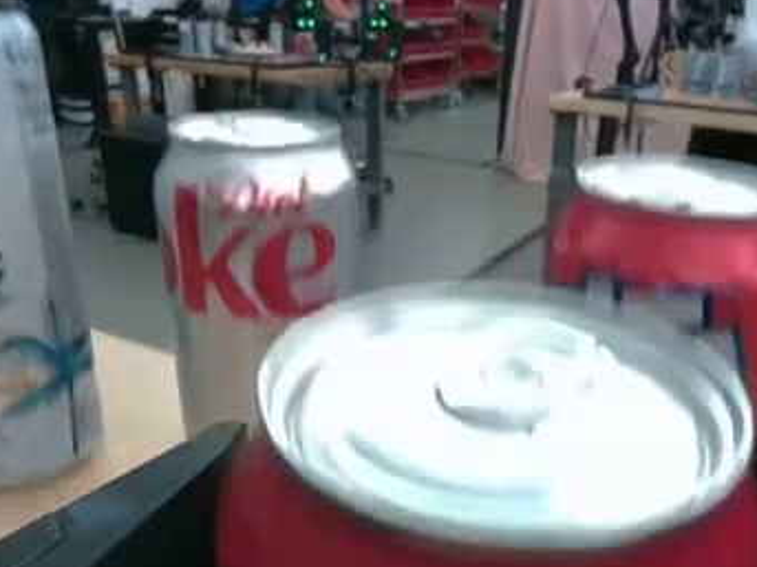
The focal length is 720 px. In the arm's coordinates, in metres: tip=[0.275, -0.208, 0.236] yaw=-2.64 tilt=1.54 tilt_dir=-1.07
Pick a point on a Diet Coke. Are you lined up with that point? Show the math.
Diet Coke: at (254, 177)
Going straight down, the gripper lands at: (508, 458)
Offset right in the picture ≈ -0.065 m
Offset up in the picture ≈ 0.115 m
Picture right, in the arm's axes = (cos(yaw), sin(yaw)) = (cos(-2.64), sin(-2.64)) = (-0.877, -0.481)
Picture up, in the arm's axes = (-sin(yaw), cos(yaw)) = (0.481, -0.877)
Move = offset right * picture right + offset up * picture up = -0.065 * (-0.877, -0.481) + 0.115 * (0.481, -0.877) = (0.112, -0.070) m
New position = tip + move = (0.275, -0.208) + (0.112, -0.070) = (0.387, -0.278) m
Distance to move = sqrt(0.112^2 + (-0.070)^2) = 0.132 m
Lined up (within 0.02 m)? 0.132 >= 0.02, so no
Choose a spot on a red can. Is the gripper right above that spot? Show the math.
Red can: at (680, 232)
Going straight down, the gripper lands at: (508, 458)
Offset right in the picture ≈ 0.042 m
Offset up in the picture ≈ 0.059 m
Picture right, in the arm's axes = (cos(yaw), sin(yaw)) = (cos(-2.64), sin(-2.64)) = (-0.877, -0.481)
Picture up, in the arm's axes = (-sin(yaw), cos(yaw)) = (0.481, -0.877)
Move = offset right * picture right + offset up * picture up = 0.042 * (-0.877, -0.481) + 0.059 * (0.481, -0.877) = (-0.008, -0.072) m
New position = tip + move = (0.275, -0.208) + (-0.008, -0.072) = (0.267, -0.280) m
Distance to move = sqrt((-0.008)^2 + (-0.072)^2) = 0.072 m
Lined up (within 0.02 m)? 0.072 >= 0.02, so no
